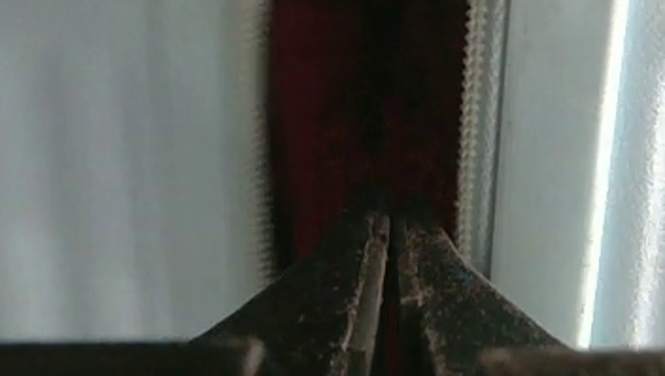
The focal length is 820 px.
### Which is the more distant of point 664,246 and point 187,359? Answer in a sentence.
Out of point 664,246 and point 187,359, the one further from the camera is point 664,246.

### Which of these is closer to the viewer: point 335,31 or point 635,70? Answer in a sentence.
From the camera's viewpoint, the closer of point 335,31 and point 635,70 is point 635,70.

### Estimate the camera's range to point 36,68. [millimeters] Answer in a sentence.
The distance from the camera to point 36,68 comes out to 161 mm.

